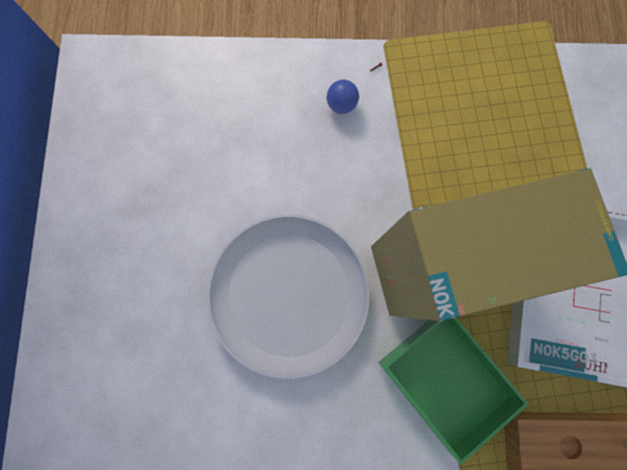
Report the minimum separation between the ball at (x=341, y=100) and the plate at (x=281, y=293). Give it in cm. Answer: Approximately 13 centimetres
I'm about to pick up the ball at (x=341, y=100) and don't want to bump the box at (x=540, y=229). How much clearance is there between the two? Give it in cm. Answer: Approximately 16 centimetres
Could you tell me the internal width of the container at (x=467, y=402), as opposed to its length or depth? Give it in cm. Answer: Approximately 9 centimetres
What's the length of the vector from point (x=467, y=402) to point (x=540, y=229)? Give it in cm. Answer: Approximately 24 centimetres
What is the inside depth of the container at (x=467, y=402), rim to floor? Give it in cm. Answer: Approximately 3 centimetres
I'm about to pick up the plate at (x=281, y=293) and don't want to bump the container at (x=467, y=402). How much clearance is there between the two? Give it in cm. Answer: Approximately 4 centimetres
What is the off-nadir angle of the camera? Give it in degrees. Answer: Approximately 10°
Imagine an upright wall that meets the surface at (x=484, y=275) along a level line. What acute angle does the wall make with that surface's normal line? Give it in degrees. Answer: Approximately 0°
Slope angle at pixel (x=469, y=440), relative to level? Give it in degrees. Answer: Approximately 90°
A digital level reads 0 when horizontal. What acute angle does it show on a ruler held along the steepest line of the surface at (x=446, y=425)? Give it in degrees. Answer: Approximately 0°
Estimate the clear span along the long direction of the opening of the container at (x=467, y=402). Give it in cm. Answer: Approximately 11 centimetres
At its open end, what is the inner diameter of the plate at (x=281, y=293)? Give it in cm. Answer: Approximately 17 centimetres
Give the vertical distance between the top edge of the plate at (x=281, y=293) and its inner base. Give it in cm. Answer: Approximately 2 centimetres
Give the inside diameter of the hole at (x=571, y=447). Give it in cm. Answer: Approximately 2 centimetres
